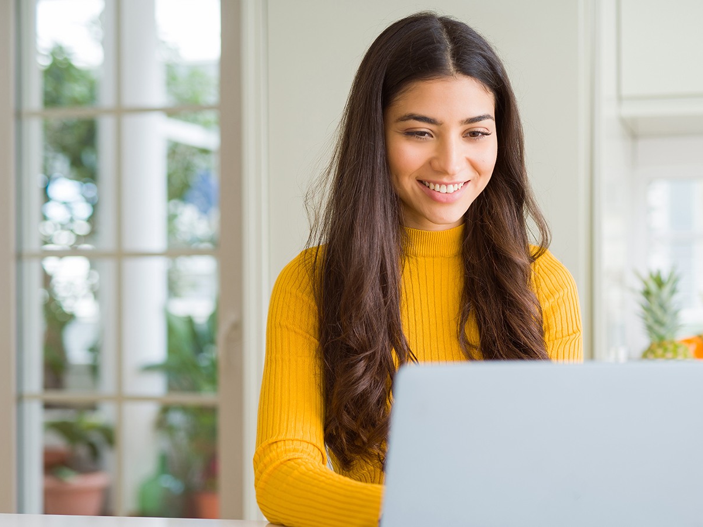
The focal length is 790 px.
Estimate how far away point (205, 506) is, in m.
2.500
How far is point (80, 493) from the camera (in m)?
2.504
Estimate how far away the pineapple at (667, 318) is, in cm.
198.6
